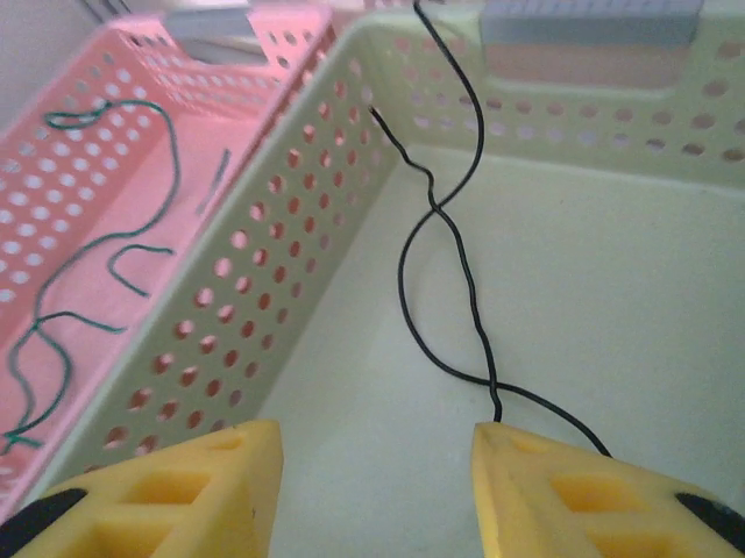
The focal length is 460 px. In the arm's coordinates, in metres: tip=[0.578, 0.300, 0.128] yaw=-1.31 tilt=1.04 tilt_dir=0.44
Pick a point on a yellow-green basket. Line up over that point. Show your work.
Yellow-green basket: at (290, 302)
Spot straight below the gripper: (455, 495)
Error right in the picture ≈ -0.072 m
Error up in the picture ≈ 0.087 m
Picture right, in the arm's axes = (cos(yaw), sin(yaw)) = (cos(-1.31), sin(-1.31)) = (0.258, -0.966)
Picture up, in the arm's axes = (-sin(yaw), cos(yaw)) = (0.966, 0.258)
Move = error right × picture right + error up × picture up = -0.072 × (0.258, -0.966) + 0.087 × (0.966, 0.258) = (0.065, 0.092) m
Goal = tip + move = (0.578, 0.300) + (0.065, 0.092) = (0.643, 0.392) m
Length of the move = √(0.065² + 0.092²) = 0.113 m
Lined up already (within 0.02 m)? 0.113 ≥ 0.02, so no
